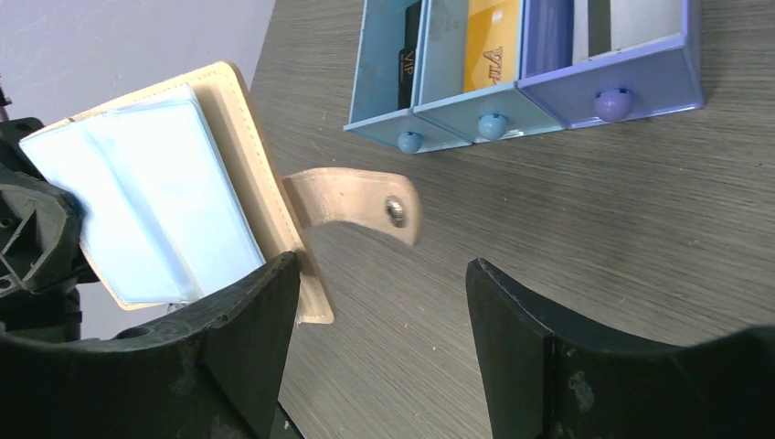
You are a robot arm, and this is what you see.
Pushed sideways the long way to the frame's border, which border does the holder @ 233,119 hit, right or left? Answer in JSON. Answer: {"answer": "right"}
Which way should the blue tray @ 631,78 slide to reach the nearer side edge of the photo, right or left? Answer in JSON. Answer: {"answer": "right"}
